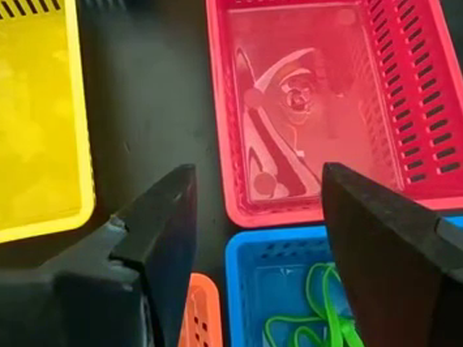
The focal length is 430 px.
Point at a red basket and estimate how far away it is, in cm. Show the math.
Location: (436, 115)
Opposite edges: (213, 81), (455, 58)
Size in the image = sqrt((455 - 213)^2 + (81 - 58)^2) = 243 px
Real size: about 11.5 cm
Depth = focal length * real size / size in the image = 430 * 11.5 / 243 = 20.3 cm
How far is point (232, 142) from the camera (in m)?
0.20
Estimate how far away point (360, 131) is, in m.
0.24
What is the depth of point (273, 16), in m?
0.27
